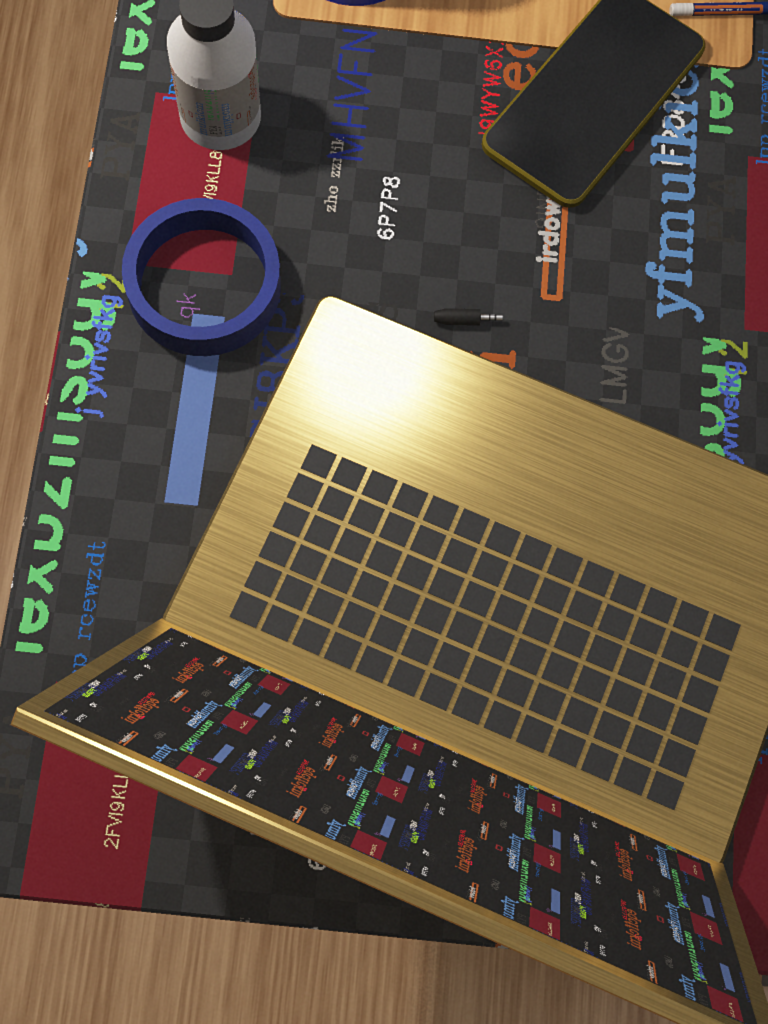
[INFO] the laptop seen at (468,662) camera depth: 29.8 in
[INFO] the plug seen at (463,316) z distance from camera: 32.4 in
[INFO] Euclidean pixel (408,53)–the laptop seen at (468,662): 15.8 in
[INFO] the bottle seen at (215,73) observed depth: 30.9 in
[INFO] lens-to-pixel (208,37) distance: 30.2 in
